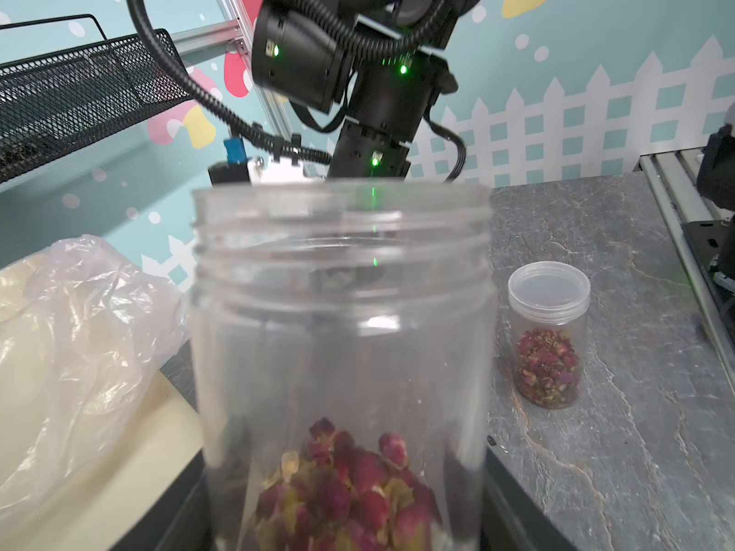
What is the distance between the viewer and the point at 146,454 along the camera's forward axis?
0.178 metres

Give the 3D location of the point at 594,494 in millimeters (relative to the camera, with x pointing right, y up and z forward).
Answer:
(167, -153, 246)

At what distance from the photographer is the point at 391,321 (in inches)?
2.11

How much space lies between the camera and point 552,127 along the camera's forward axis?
581mm

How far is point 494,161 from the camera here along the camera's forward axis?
2.157ft

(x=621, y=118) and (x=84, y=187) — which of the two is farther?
(x=621, y=118)

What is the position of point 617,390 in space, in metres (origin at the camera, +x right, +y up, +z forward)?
(0.222, -0.096, 0.295)

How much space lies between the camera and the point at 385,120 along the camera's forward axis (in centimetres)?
21.5

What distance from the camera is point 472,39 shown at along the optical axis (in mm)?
546

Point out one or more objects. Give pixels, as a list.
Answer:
- dried flower tea [343,495]

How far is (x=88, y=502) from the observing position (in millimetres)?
158

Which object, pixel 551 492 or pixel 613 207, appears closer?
pixel 551 492

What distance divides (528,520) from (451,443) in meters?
0.021

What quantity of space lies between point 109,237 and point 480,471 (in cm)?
63.3

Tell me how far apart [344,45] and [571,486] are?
339mm

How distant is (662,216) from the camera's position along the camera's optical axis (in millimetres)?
440

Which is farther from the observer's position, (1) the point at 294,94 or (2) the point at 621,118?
(2) the point at 621,118

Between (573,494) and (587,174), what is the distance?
0.548m
